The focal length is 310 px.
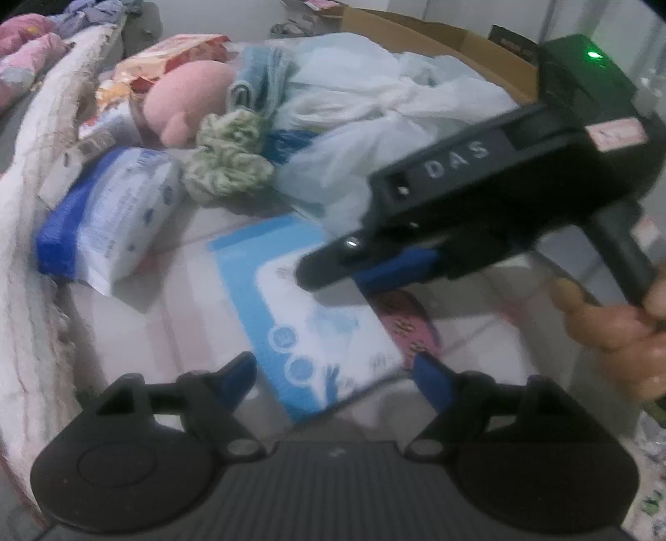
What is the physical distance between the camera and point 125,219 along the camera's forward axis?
0.159 m

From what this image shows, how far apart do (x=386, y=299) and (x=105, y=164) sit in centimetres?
23.3

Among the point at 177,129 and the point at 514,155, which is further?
the point at 177,129

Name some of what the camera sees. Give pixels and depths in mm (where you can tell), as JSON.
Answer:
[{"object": "blanket", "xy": [33, 249]}, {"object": "blue towel", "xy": [262, 79], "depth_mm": 227}, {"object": "wipes pack", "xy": [112, 224], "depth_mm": 152}, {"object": "cardboard box", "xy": [437, 37]}, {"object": "green knitted scrunchie", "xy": [227, 162], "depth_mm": 197}, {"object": "white plastic bag", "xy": [374, 104], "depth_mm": 192}]

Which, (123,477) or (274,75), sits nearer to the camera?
(123,477)

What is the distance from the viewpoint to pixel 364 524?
39 millimetres

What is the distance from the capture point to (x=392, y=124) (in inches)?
7.28

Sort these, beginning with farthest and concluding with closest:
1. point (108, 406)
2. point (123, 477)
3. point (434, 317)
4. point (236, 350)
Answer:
point (434, 317) > point (236, 350) > point (108, 406) > point (123, 477)

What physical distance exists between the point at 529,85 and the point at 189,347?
0.586 metres

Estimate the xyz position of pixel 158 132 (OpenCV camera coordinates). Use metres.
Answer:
(-0.169, -0.141, 0.233)

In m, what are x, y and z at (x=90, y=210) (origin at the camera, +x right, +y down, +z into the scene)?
(-0.160, -0.046, 0.150)

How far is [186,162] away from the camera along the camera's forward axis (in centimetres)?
20.8

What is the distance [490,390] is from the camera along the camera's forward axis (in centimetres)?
8.5

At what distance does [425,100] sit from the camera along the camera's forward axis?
0.180 metres

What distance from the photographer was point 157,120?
0.222 metres

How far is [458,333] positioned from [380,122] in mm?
151

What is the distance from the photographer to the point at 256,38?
1441 millimetres

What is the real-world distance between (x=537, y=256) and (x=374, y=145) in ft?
0.627
